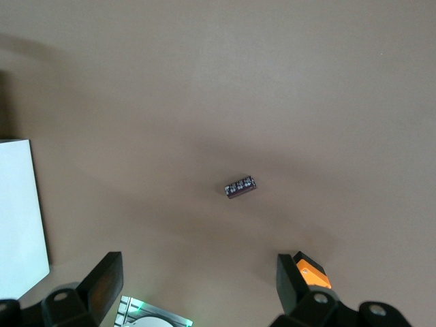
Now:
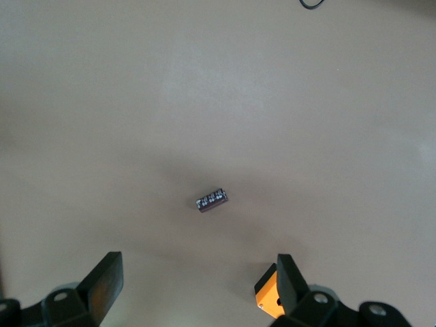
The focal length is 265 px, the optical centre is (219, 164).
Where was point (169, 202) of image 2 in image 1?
[198, 187]
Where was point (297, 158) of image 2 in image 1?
[330, 148]
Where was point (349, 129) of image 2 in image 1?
[389, 119]
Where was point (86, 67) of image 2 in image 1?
[120, 52]
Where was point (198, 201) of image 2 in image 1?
[227, 187]
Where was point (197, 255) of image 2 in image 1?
[223, 239]
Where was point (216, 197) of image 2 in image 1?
[244, 185]
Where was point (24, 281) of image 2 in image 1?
[67, 251]
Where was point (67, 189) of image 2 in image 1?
[103, 170]
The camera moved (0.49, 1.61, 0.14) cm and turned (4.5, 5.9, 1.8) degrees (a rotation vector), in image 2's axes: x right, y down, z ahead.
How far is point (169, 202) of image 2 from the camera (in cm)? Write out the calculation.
Match in image 1: (198, 187)
Lens distortion: small
Corrected for the turn = (198, 187) rotated by (-4.5, -5.9, -1.8) degrees = (171, 210)
Parallax in y = 210 - 202 = 8 px, too small to triangulate
Depth ≈ 57.2 cm
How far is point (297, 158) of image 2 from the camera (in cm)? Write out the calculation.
Match in image 1: (330, 148)
Lens distortion: small
Corrected for the turn = (330, 148) rotated by (-4.5, -5.9, -1.8) degrees = (299, 166)
Parallax in y = 166 - 158 = 8 px, too small to triangulate
Depth ≈ 55.2 cm
